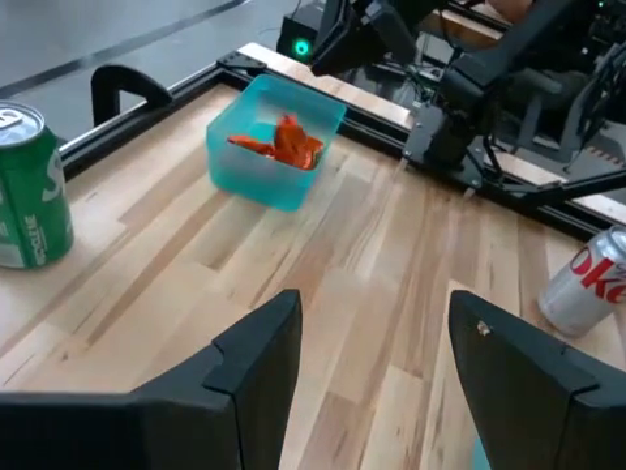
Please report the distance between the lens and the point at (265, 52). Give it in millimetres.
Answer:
Around 798mm
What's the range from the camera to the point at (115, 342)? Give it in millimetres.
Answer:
Around 336mm
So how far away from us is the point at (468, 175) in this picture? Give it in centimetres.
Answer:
Around 61.5cm
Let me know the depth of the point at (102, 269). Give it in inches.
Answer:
Around 15.0in
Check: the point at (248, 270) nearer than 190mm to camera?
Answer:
No
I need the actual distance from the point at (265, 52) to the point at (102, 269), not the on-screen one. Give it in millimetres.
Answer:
Around 566mm
